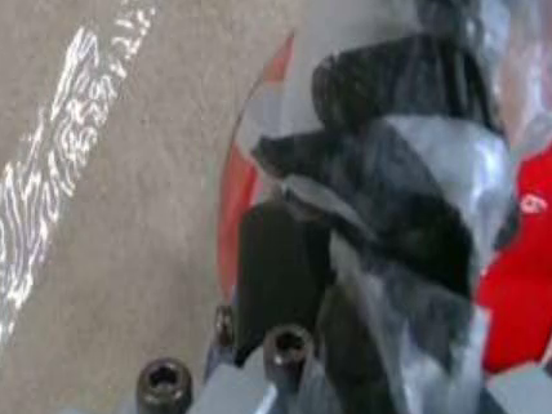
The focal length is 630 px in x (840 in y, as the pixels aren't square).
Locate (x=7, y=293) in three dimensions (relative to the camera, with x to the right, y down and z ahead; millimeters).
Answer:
(-166, 39, 381)

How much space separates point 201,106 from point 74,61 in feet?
0.29

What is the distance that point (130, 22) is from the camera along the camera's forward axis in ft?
1.39

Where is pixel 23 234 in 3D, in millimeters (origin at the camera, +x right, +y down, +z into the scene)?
(-158, 12, 387)

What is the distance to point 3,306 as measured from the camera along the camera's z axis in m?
0.38

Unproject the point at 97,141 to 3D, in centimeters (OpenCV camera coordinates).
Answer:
(-11.8, -3.3, 40.7)

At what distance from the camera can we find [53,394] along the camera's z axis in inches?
15.14

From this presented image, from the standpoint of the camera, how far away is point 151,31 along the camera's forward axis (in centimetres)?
42.6

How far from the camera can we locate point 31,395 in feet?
1.25

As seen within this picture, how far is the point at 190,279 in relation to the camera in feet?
1.37

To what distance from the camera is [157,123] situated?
16.59 inches

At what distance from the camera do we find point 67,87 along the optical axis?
40.4cm

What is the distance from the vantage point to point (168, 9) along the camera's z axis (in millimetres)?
432

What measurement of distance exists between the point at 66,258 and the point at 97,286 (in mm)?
24
